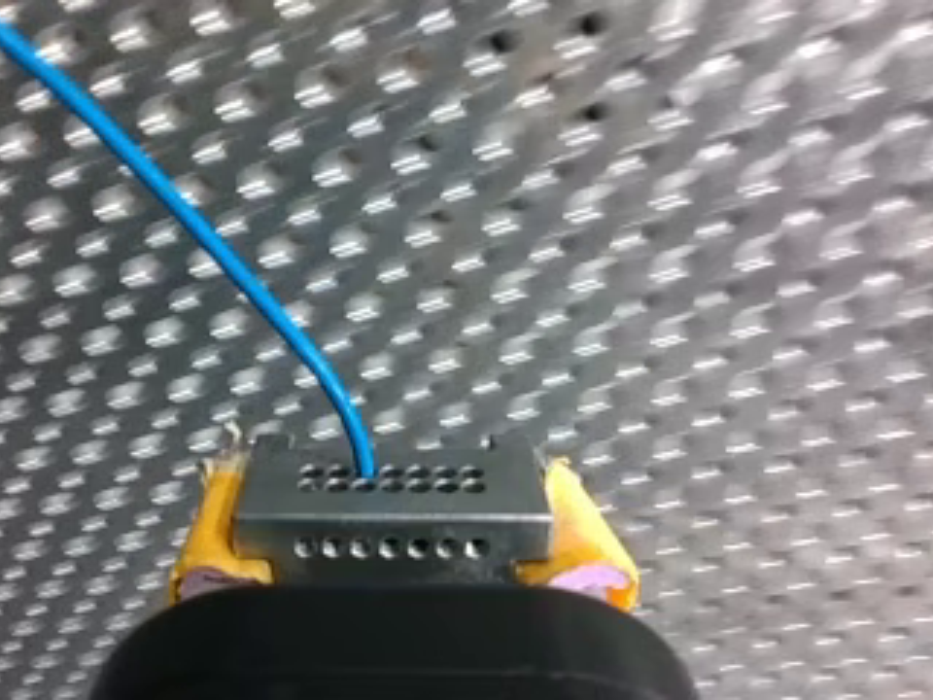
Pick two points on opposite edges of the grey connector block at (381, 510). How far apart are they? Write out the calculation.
Actual size ≈ 4.1 cm
Edges: (237, 509), (549, 513)
Size in the image = √((549 − 237)² + (513 − 509)²) = 312 px
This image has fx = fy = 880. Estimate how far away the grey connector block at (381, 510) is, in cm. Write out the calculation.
Depth = focal length × actual size ÷ size in the image = 880 × 4.1 ÷ 312 = 11.6 cm
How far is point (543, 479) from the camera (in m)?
0.12
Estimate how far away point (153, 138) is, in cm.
22.1
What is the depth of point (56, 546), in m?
0.31
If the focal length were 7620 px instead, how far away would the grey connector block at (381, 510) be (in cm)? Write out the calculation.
Depth = focal length × actual size ÷ size in the image = 7620 × 4.1 ÷ 312 = 100.1 cm
